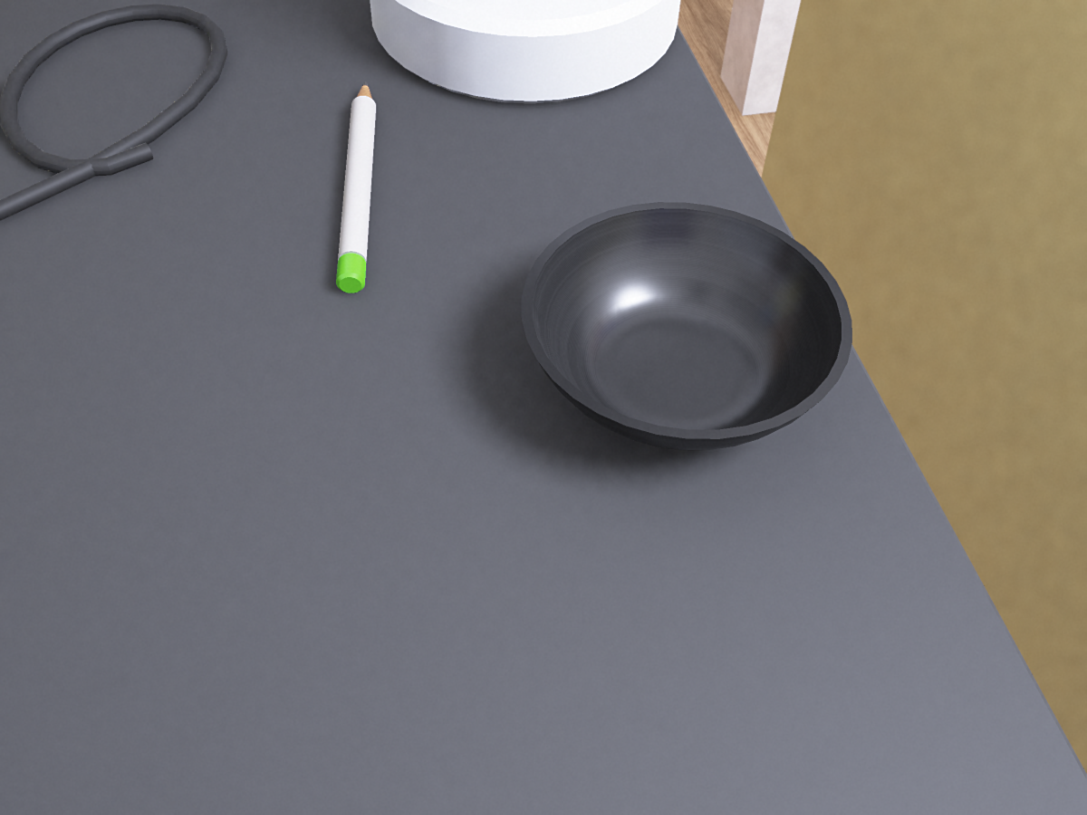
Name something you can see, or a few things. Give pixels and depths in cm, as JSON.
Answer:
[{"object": "pen", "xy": [357, 195], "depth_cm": 37.2}]

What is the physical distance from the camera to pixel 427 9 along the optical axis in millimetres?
402

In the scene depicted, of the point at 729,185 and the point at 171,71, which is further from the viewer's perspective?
the point at 171,71

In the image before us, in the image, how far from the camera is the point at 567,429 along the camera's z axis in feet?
1.055

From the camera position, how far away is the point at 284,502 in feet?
0.993

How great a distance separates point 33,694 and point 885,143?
2.179ft

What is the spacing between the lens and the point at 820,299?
324 millimetres

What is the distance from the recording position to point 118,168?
1.269ft

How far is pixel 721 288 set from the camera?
0.346m

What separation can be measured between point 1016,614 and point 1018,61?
33.3cm

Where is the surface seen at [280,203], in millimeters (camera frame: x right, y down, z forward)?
(-90, -70, 382)

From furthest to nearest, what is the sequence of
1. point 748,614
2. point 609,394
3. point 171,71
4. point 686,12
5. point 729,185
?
point 686,12, point 171,71, point 729,185, point 609,394, point 748,614

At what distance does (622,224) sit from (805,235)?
61.6cm

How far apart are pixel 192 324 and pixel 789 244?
7.25 inches

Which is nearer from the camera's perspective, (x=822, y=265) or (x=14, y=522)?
(x=14, y=522)

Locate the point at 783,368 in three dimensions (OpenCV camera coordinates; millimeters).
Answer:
(71, -12, 326)

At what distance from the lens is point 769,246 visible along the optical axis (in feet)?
1.103

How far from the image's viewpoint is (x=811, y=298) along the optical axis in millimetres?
327
